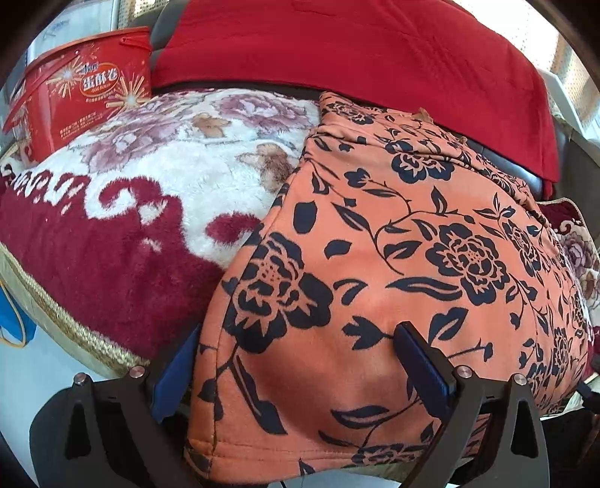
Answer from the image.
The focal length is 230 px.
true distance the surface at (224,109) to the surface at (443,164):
0.264 meters
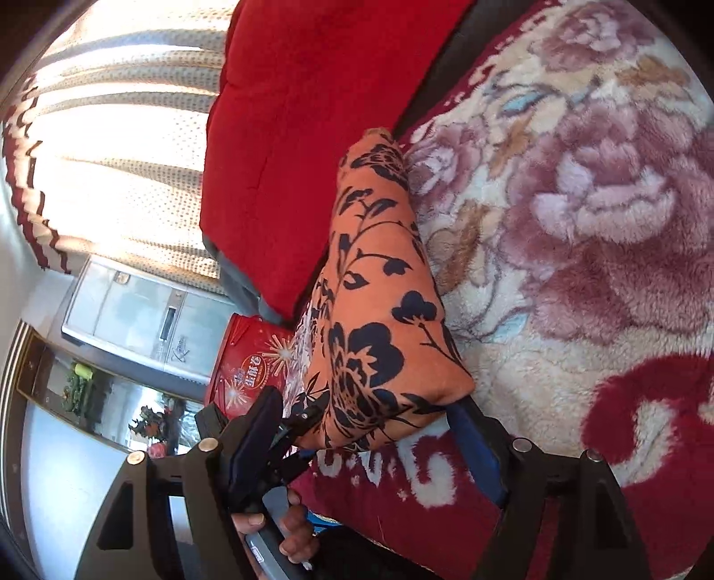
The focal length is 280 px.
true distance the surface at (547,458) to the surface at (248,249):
0.808 meters
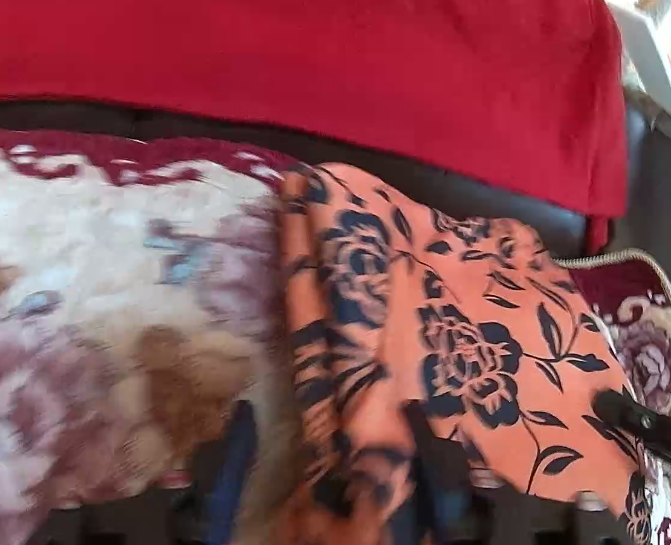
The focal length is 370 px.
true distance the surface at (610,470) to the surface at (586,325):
0.096 meters
